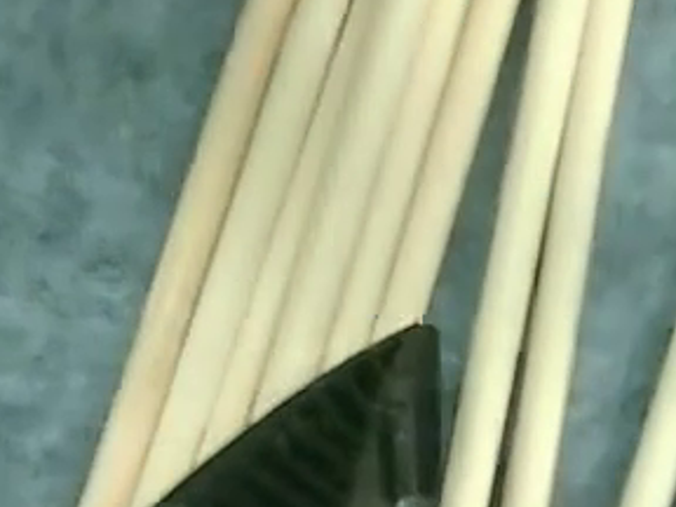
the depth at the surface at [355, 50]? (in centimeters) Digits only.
12.9
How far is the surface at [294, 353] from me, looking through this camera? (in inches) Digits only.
5.3
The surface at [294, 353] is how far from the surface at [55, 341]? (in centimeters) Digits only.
3.0
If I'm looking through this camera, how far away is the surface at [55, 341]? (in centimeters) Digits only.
14.1
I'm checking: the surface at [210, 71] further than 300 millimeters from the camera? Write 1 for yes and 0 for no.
0
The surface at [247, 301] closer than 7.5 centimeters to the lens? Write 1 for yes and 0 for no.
0
